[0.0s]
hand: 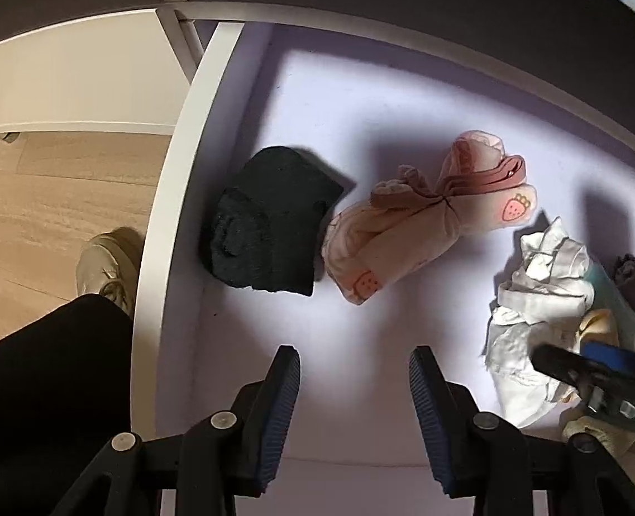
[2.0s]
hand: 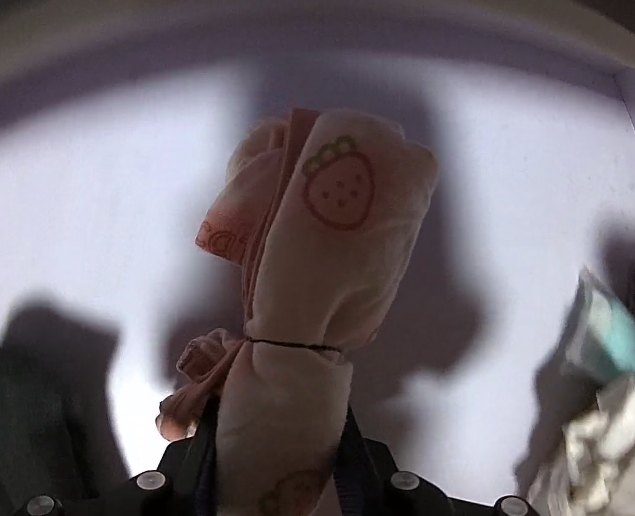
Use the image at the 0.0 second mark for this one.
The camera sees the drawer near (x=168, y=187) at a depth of 17.3 centimeters.
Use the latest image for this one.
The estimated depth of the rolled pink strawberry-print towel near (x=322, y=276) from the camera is 8.8 centimeters.
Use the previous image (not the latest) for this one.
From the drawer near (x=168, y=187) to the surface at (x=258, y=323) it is 11.4 centimeters.
